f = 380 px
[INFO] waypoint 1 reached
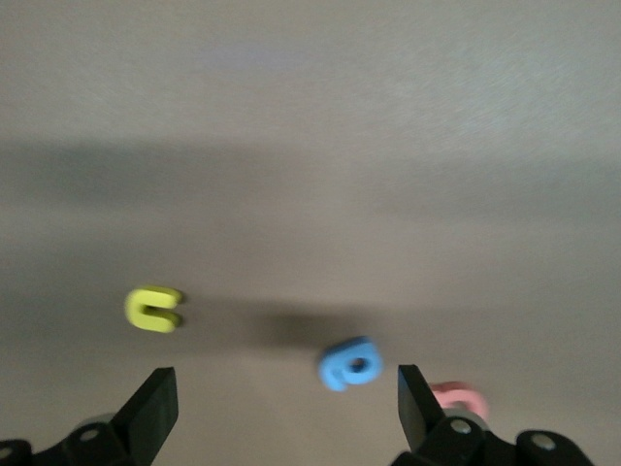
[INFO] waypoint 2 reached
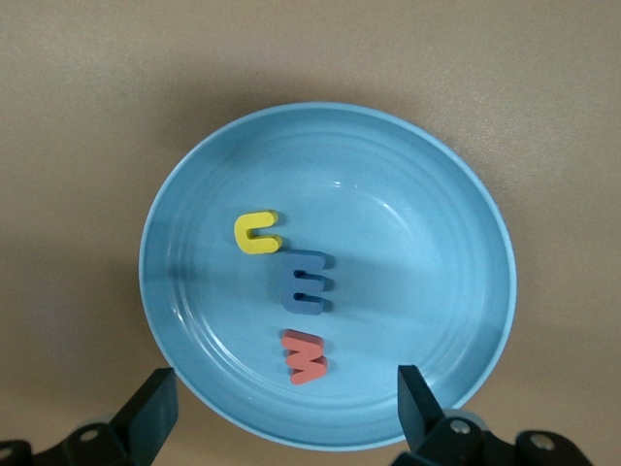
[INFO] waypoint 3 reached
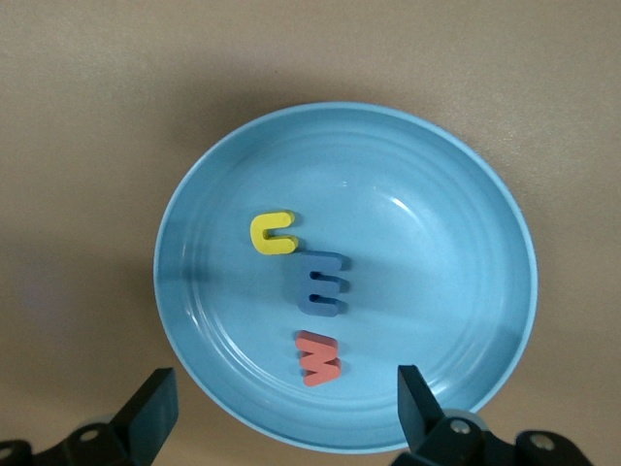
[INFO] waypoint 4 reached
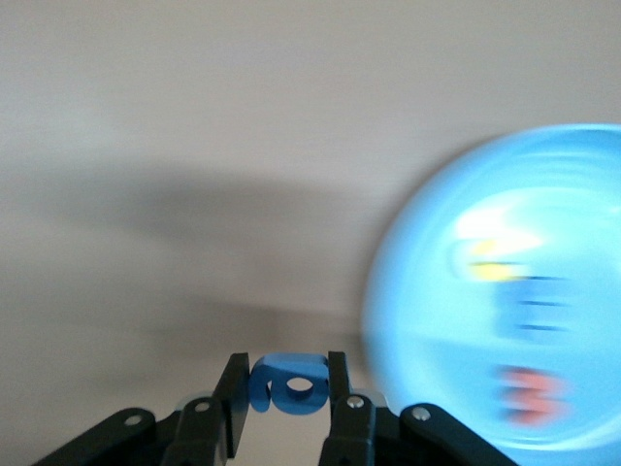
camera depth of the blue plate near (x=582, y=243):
20 centimeters
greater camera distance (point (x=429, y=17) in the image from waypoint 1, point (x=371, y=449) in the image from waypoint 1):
point (x=371, y=449) in the image from waypoint 1
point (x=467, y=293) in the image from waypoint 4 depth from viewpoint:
21 centimeters
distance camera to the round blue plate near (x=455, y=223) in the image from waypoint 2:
19 centimeters
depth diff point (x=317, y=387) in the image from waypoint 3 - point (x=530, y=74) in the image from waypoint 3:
6 centimeters
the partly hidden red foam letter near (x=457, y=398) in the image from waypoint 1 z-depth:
22 centimeters
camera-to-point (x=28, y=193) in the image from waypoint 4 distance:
21 centimeters
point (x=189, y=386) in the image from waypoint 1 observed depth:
22 centimeters
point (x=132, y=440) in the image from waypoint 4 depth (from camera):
10 centimeters
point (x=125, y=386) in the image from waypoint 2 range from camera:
26 centimeters
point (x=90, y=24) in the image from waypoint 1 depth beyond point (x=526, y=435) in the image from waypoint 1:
7 centimeters
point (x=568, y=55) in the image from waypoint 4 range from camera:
20 centimeters
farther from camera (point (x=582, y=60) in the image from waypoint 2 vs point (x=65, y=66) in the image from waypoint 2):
point (x=65, y=66) in the image from waypoint 2
